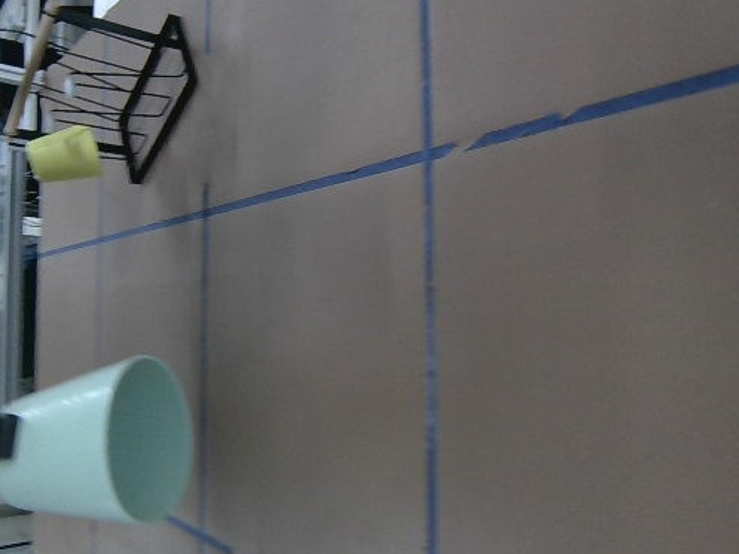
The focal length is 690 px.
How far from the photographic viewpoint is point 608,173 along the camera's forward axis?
428mm

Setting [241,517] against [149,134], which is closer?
[241,517]

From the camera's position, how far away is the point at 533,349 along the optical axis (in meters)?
0.467

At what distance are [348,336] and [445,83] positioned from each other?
0.775ft

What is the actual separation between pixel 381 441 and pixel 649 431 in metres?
0.242

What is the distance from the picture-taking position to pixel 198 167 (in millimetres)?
887

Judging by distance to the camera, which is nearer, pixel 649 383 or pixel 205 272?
pixel 649 383

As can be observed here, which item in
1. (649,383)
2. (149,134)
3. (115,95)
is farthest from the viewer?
(115,95)

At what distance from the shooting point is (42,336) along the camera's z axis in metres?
1.436

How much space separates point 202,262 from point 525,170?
506 millimetres

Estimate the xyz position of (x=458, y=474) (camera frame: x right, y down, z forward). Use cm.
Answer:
(6.7, 14.8, 51.6)

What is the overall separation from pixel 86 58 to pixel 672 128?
108.4 centimetres

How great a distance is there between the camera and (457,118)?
531 mm

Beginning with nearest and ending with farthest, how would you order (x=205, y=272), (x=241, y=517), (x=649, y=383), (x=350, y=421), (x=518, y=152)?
(x=649, y=383) → (x=518, y=152) → (x=350, y=421) → (x=241, y=517) → (x=205, y=272)

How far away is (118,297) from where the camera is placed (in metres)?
1.096

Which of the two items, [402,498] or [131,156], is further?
[131,156]

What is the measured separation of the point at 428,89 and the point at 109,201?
2.512 feet

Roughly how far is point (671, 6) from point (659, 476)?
0.272 meters

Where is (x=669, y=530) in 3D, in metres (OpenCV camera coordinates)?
(0.169, 0.144, 0.390)

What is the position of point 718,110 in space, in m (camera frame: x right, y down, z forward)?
(0.191, -0.091, 0.378)

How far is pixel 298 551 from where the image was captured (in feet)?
2.217

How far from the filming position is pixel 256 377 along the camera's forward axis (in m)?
0.752

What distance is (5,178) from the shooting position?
200.6cm
